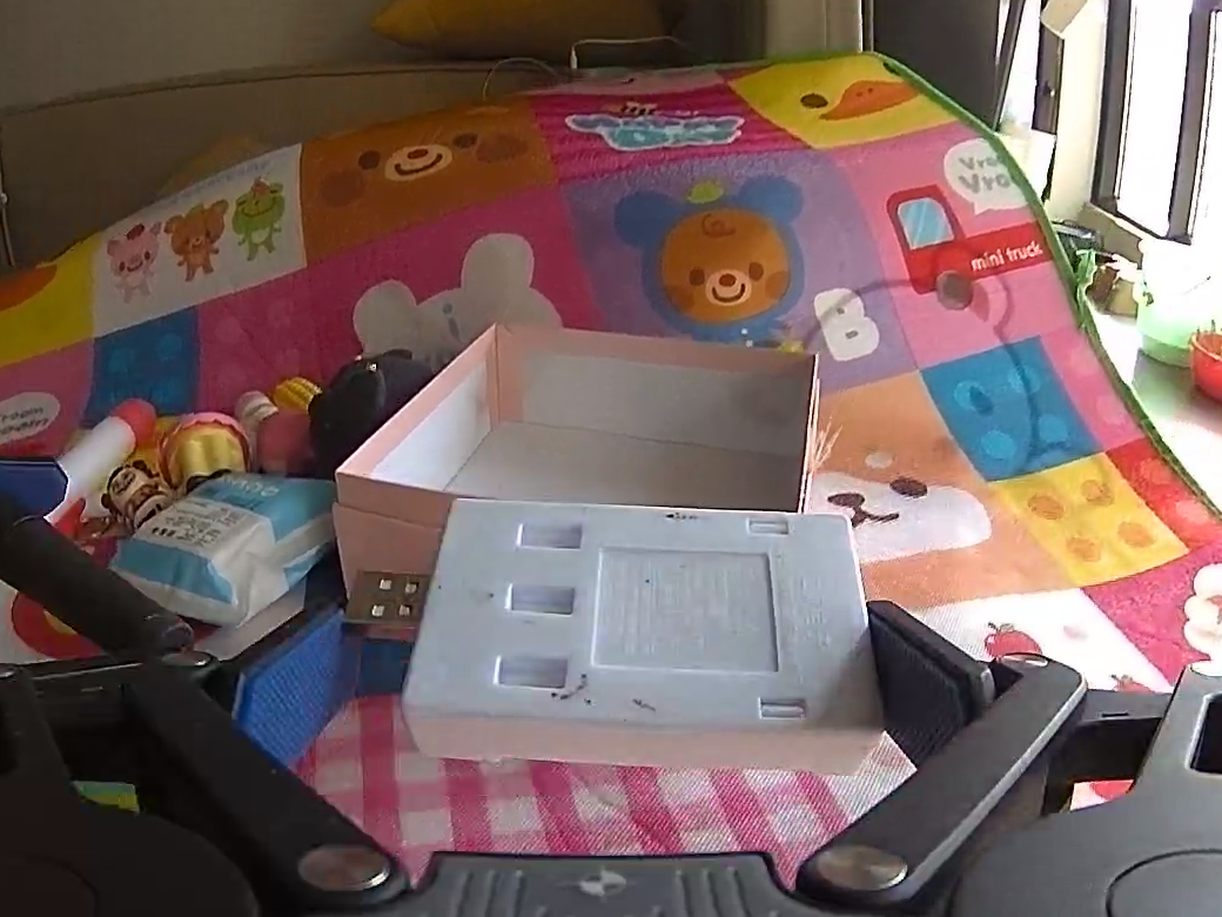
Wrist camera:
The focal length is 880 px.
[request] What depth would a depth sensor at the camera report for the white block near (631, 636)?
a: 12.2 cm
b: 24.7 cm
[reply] a
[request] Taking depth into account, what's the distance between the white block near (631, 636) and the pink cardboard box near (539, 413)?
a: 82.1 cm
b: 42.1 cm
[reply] b
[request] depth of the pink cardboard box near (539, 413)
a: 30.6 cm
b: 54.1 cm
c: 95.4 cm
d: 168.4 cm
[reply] b
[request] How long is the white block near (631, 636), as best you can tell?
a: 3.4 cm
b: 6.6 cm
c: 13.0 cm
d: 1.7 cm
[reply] b
